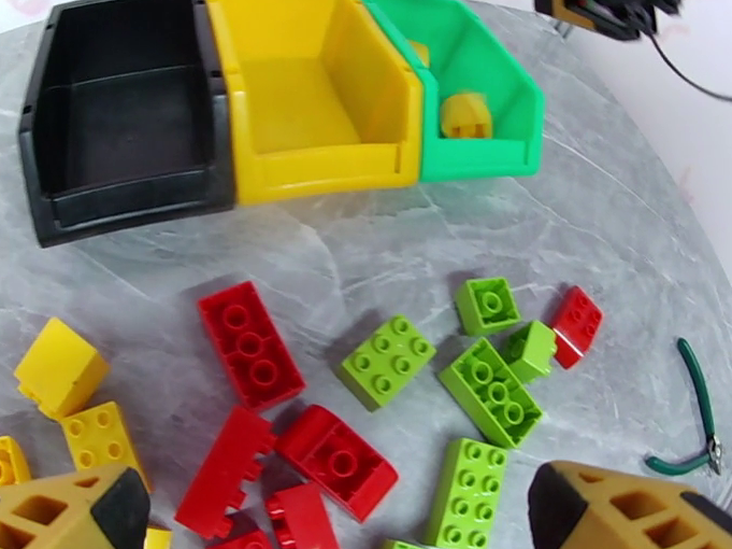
Which way must the camera pan, left or right, for the yellow brick near [95, 433] to leave the frame without ever passing the middle? Answer in JSON. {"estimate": "right"}
If the camera pans steadily, which direction, right or left, keeps the yellow brick near [95, 433] in view the longest? Answer in JSON. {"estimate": "left"}
